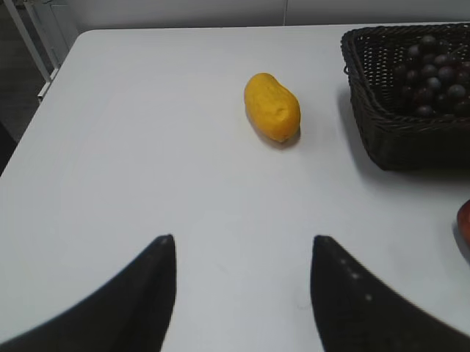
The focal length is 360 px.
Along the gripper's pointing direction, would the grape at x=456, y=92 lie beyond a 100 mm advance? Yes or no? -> Yes
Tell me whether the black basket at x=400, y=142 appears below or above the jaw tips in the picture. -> Above
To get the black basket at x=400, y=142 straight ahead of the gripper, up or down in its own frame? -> Down
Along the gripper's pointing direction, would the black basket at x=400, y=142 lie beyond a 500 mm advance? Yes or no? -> No
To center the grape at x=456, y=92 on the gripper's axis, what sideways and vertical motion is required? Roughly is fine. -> Right by 235 mm, up by 7 mm
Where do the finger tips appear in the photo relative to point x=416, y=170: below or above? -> Below
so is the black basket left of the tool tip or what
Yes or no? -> No
